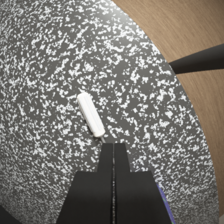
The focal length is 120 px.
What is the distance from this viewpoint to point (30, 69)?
0.500ft

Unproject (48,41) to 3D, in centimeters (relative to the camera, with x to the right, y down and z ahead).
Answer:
(-9.8, -10.7, 14.3)

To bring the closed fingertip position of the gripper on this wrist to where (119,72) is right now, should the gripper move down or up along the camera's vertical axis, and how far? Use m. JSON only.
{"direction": "up", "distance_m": 0.093}

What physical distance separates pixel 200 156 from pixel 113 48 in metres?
0.244

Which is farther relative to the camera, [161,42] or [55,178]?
[161,42]

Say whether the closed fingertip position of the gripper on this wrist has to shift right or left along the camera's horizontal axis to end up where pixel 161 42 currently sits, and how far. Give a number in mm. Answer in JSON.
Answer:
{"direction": "right", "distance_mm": 373}

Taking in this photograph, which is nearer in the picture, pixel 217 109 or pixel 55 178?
pixel 55 178

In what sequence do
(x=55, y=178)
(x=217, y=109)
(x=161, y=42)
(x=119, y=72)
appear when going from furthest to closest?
(x=217, y=109) > (x=161, y=42) > (x=55, y=178) > (x=119, y=72)

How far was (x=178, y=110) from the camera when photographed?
16.0 centimetres

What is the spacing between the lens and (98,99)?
0.160 m

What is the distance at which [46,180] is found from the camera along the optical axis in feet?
0.655

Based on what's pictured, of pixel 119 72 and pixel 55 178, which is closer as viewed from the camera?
pixel 119 72

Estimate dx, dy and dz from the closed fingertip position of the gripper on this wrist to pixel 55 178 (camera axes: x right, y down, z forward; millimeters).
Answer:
(-115, 91, 75)

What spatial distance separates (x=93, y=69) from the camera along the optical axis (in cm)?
15.1

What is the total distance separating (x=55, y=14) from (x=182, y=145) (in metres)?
0.300

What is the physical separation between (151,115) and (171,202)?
24.0cm

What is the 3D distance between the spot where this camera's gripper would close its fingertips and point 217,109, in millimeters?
1252

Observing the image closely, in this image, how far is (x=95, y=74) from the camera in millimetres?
153

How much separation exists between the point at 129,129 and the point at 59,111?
0.106 m

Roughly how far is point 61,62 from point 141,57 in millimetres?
111

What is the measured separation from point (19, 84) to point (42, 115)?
0.230 feet

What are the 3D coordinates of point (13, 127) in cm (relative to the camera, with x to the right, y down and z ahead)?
(-19.0, 3.0, 17.6)

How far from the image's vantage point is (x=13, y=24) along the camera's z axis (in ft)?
0.430

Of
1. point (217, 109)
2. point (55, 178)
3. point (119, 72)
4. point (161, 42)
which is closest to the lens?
point (119, 72)

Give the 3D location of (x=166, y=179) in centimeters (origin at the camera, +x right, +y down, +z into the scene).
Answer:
(10.5, 13.0, 18.9)

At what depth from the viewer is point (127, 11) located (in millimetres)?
702

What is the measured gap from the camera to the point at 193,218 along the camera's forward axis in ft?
0.794
